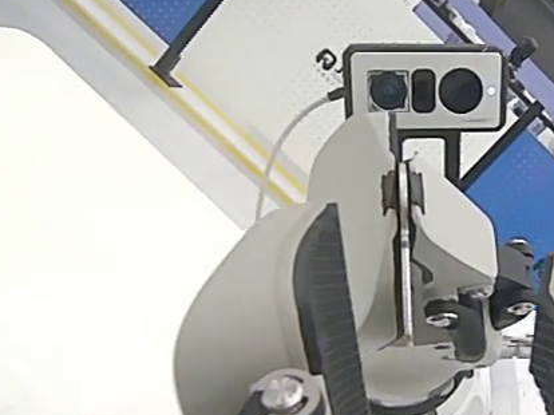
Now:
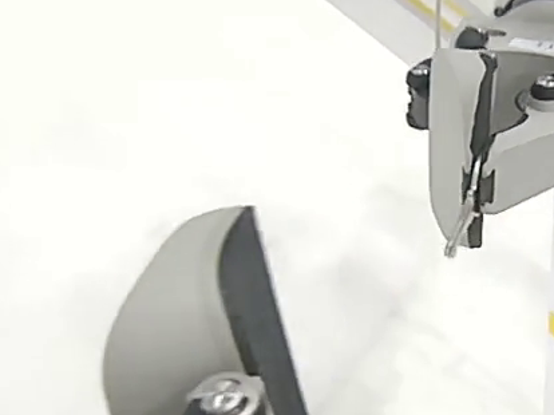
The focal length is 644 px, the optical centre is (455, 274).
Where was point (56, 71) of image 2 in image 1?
out of view
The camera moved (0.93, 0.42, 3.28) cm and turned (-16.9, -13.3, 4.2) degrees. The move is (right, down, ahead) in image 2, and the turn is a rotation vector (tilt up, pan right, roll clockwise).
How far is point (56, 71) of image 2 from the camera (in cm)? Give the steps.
In image 1: out of view, so can't triangulate
Depth by eye: about 37.8 cm
